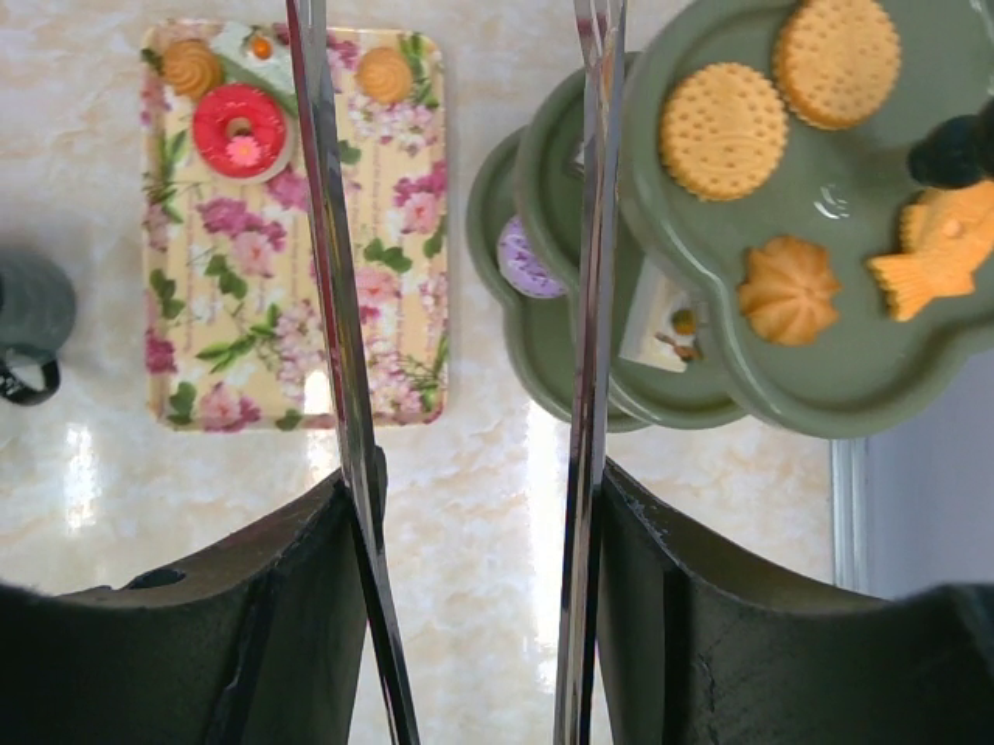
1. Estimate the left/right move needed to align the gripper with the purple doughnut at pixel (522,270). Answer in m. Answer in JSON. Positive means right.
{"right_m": 0.023}
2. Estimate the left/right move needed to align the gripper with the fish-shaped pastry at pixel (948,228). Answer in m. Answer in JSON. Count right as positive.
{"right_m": 0.180}
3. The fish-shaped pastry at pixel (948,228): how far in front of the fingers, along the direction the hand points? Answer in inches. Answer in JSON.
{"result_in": 4.5}
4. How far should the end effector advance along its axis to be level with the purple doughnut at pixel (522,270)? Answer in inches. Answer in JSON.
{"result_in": 10.4}
